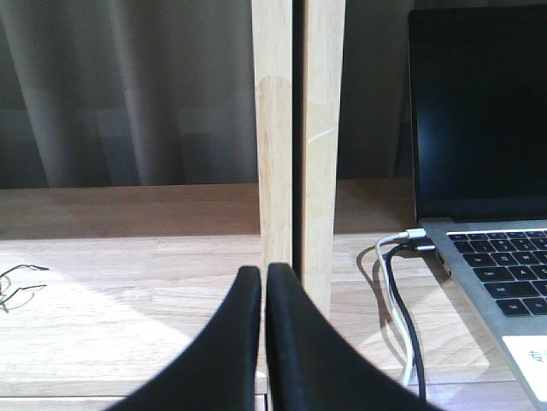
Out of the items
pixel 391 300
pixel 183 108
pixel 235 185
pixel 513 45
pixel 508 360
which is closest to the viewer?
pixel 508 360

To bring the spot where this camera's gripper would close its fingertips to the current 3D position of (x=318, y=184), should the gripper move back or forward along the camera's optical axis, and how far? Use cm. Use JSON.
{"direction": "forward", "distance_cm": 11.2}

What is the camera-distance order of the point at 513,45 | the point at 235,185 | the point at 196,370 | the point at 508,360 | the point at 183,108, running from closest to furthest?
the point at 196,370
the point at 508,360
the point at 513,45
the point at 235,185
the point at 183,108

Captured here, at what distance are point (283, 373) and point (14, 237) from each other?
476 mm

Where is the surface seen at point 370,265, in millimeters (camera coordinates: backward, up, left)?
(-397, -72, -100)

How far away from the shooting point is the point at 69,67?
57.8cm

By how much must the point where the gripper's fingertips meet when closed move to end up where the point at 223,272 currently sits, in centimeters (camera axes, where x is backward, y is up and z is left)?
(-27.0, -4.8, 3.7)

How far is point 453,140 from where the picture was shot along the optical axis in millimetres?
438

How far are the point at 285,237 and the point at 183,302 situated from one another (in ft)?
0.507

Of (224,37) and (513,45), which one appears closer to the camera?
(513,45)

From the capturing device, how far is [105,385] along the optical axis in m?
0.291

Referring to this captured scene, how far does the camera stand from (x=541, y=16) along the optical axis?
0.434m

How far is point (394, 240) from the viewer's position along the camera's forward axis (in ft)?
1.402

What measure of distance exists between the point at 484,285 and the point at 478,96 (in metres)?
0.199

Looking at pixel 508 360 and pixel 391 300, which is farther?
pixel 391 300

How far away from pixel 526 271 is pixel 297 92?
0.276 m

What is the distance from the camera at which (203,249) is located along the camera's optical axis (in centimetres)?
42.5

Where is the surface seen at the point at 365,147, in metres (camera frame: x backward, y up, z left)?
(-0.620, 0.059, -0.149)

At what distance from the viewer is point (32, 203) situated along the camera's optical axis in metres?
0.530

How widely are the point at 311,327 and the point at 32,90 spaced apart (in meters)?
0.602

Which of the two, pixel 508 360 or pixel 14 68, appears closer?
pixel 508 360

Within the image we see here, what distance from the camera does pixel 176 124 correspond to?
0.619 meters

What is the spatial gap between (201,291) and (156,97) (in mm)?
328

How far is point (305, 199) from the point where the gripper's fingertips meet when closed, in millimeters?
122

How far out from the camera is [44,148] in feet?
1.979

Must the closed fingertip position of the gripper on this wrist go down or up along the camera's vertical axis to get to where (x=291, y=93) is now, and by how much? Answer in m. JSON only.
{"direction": "up", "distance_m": 0.076}

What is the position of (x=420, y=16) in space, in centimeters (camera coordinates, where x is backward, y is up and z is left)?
(-44.4, 17.9, -16.3)
